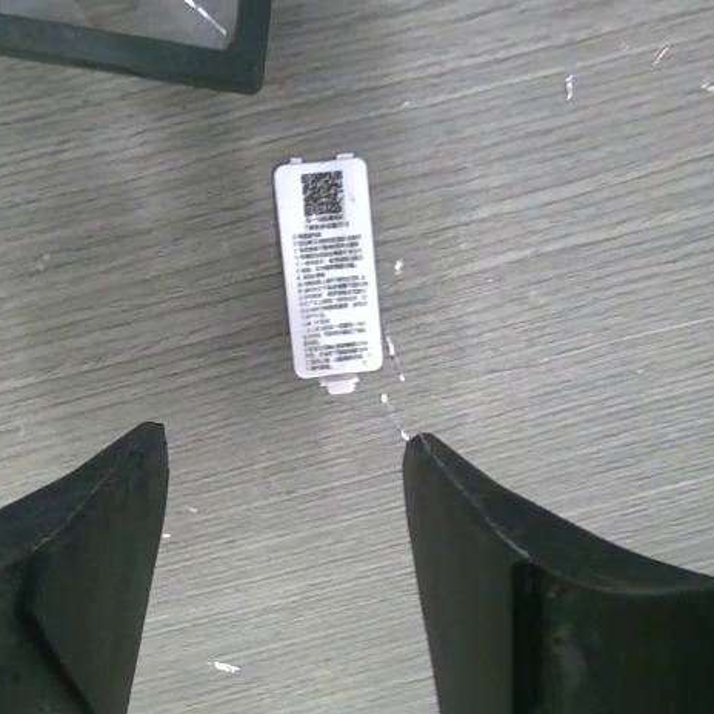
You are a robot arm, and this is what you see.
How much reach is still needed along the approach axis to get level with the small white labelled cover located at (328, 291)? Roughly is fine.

5 cm

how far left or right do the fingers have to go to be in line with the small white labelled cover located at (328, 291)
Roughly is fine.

Right by 1 cm

